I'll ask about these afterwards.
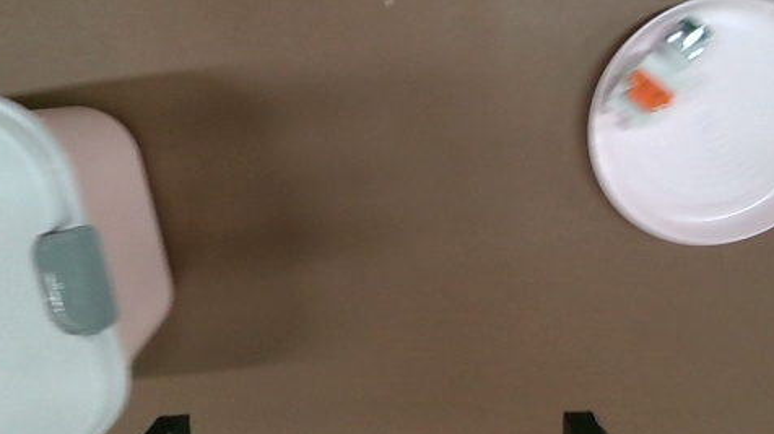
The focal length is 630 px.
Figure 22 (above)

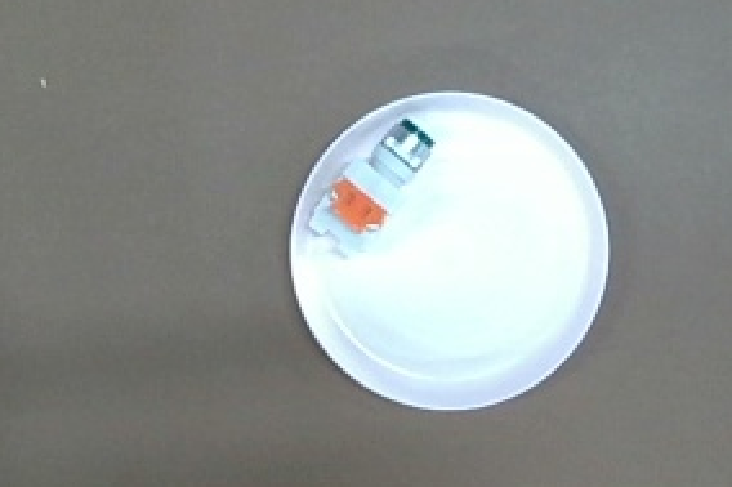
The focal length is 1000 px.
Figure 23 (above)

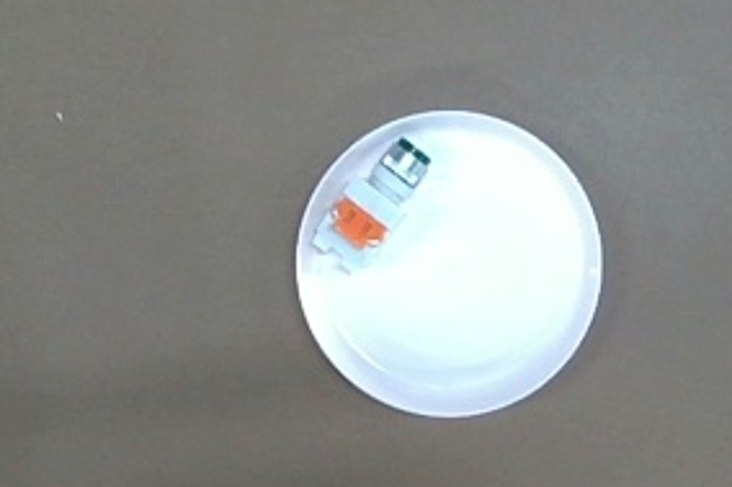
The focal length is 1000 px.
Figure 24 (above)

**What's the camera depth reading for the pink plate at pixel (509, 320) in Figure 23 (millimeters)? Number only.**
595

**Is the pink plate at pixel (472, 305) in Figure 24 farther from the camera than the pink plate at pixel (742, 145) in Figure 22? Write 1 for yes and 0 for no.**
1

